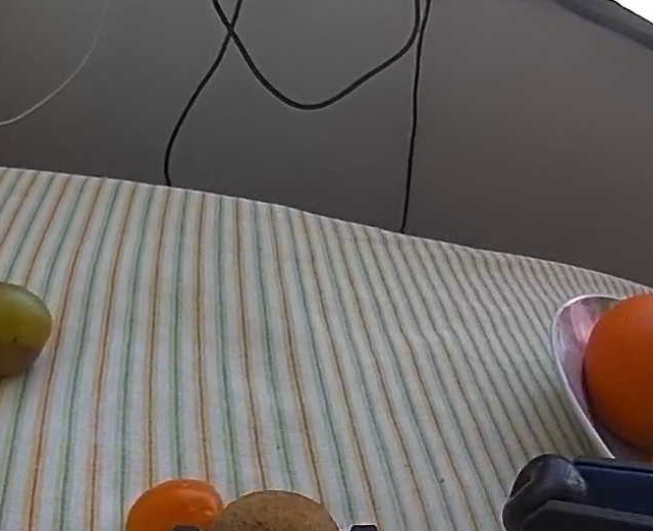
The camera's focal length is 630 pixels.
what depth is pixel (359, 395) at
Roughly 9 inches from the viewpoint.
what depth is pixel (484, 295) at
Roughly 13 inches from the viewpoint.
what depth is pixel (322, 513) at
Roughly 4 inches from the viewpoint.
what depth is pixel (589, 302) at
Roughly 12 inches from the viewpoint.
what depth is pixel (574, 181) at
Roughly 23 inches from the viewpoint.
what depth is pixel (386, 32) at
Roughly 19 inches from the viewpoint.
